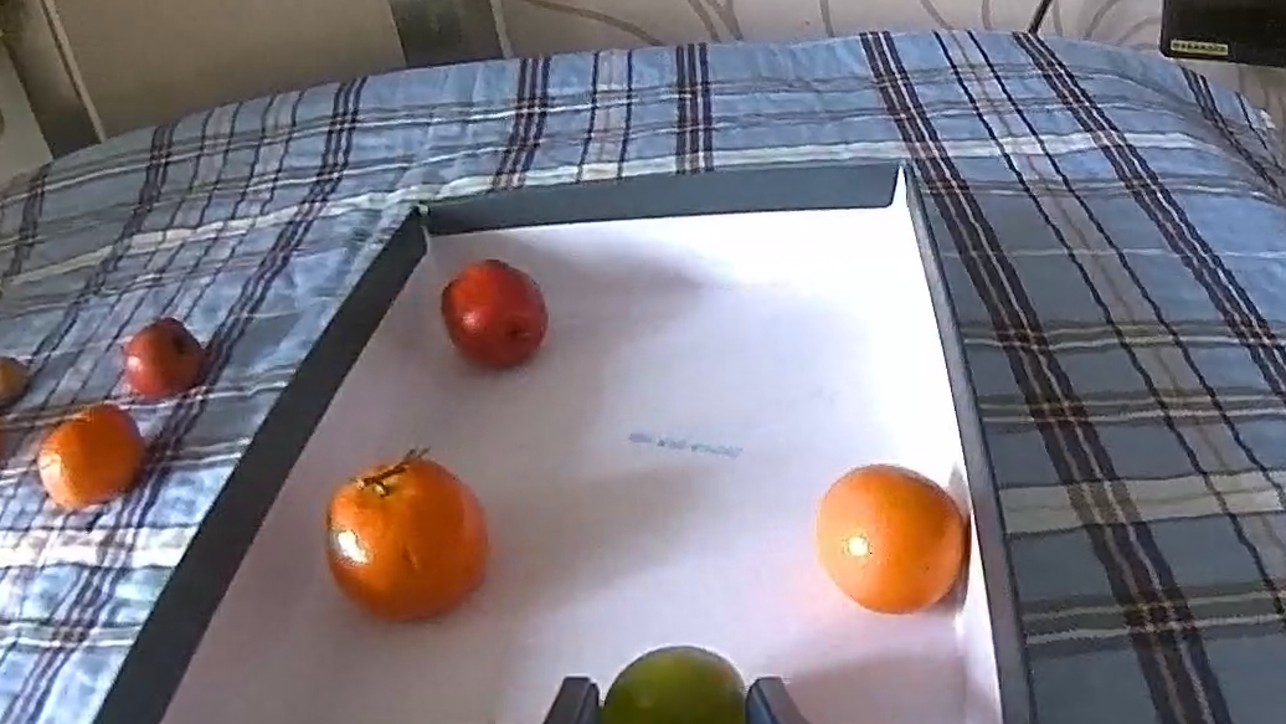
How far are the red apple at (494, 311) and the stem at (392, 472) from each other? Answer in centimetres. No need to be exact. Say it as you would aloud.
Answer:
nine centimetres
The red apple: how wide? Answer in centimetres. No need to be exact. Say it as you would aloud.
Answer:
three centimetres
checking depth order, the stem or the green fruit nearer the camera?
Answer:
the green fruit
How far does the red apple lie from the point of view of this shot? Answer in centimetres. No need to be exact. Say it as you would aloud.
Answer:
twenty-eight centimetres
